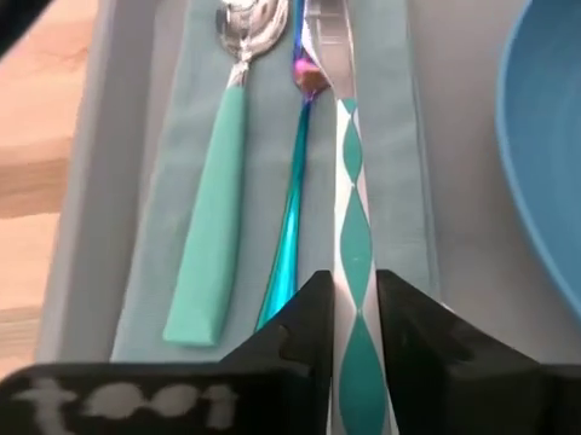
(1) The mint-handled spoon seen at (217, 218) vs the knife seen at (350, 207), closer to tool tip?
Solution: The knife.
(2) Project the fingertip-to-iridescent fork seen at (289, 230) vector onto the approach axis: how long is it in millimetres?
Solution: 51 mm.
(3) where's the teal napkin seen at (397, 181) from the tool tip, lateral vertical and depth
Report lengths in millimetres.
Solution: Right by 21 mm; up by 14 mm; forward by 65 mm.
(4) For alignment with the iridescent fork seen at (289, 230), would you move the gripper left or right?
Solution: Left.
